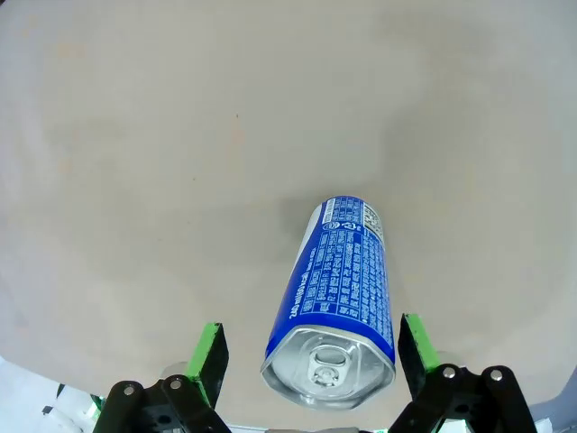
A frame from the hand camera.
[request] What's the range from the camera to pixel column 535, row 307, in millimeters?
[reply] ~209 millimeters
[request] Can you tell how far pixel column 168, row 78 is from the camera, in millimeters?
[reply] ~203 millimeters
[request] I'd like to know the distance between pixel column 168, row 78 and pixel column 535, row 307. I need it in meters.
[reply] ~0.337 meters
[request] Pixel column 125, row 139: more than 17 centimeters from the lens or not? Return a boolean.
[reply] true
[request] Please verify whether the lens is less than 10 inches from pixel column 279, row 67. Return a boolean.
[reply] true
